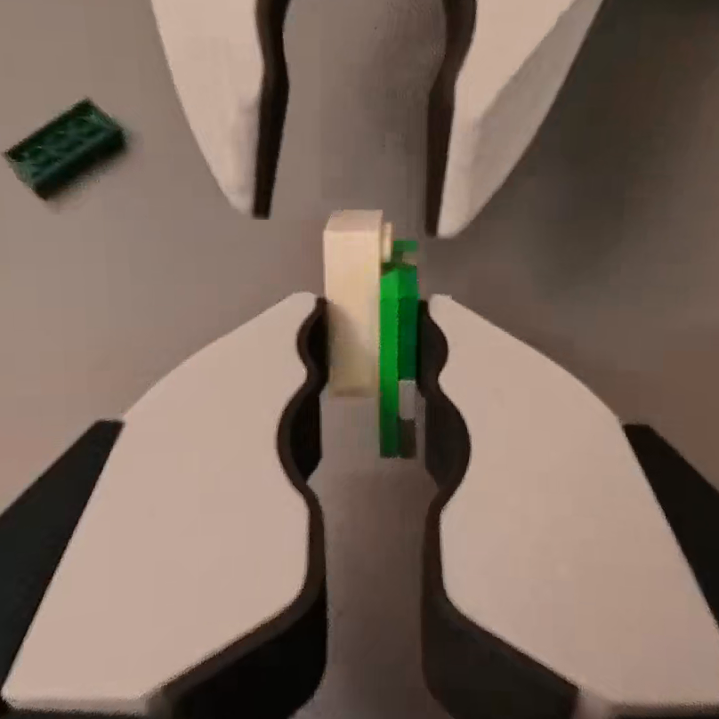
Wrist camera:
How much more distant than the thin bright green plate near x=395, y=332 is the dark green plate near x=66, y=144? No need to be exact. 10 centimetres
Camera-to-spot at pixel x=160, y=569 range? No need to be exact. 8 centimetres
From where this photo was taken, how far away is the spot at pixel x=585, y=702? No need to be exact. 6 centimetres
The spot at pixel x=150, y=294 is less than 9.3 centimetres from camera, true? no
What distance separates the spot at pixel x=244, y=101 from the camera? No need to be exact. 11 centimetres
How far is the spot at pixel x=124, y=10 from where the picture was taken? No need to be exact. 25 centimetres
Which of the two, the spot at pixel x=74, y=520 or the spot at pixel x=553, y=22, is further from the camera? the spot at pixel x=553, y=22
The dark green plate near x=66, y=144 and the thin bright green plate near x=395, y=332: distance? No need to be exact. 15 centimetres
